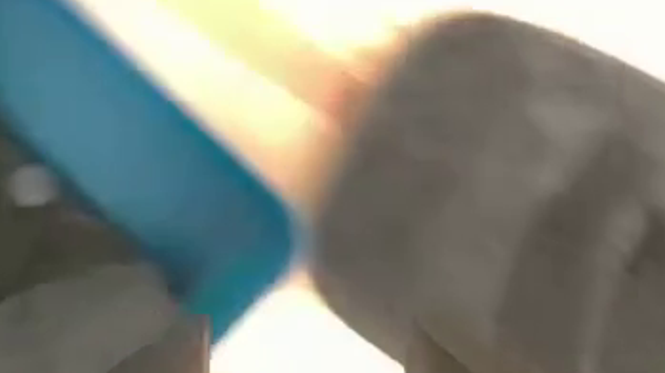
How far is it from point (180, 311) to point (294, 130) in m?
0.100

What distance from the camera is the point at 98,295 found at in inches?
8.23

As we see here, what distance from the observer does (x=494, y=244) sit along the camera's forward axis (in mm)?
260

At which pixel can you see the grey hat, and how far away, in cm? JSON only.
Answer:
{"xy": [564, 231], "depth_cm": 25.8}

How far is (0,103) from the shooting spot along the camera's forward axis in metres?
0.232

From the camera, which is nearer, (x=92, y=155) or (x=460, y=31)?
(x=92, y=155)

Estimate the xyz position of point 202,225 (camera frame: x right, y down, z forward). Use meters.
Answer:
(-0.048, 0.014, 0.224)

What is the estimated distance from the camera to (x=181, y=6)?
0.865 ft

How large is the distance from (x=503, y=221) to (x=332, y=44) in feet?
0.350

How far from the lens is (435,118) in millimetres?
260

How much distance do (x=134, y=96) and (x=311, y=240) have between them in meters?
0.095

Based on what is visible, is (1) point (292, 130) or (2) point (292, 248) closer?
(2) point (292, 248)

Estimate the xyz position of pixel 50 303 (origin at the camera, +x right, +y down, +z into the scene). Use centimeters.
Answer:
(-9.9, 4.1, 20.4)

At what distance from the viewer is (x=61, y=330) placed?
0.656ft

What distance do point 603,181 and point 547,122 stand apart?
0.104 feet

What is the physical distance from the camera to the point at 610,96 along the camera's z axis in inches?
10.72

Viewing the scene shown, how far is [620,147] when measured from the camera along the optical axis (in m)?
0.262

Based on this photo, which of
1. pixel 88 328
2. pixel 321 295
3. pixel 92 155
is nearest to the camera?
pixel 88 328
